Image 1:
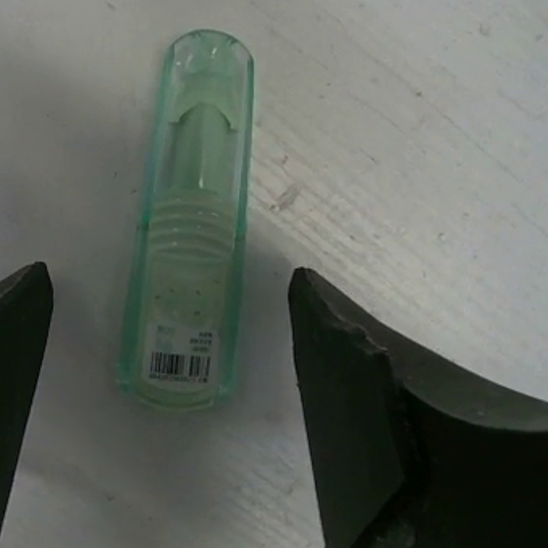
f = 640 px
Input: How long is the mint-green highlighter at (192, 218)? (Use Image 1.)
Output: Approx. 85 millimetres
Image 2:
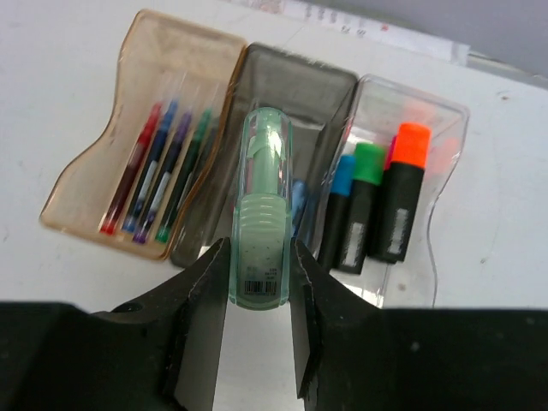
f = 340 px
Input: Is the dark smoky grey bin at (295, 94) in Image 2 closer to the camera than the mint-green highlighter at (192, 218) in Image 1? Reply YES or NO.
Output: NO
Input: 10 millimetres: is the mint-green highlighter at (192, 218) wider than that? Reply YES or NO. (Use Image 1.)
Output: YES
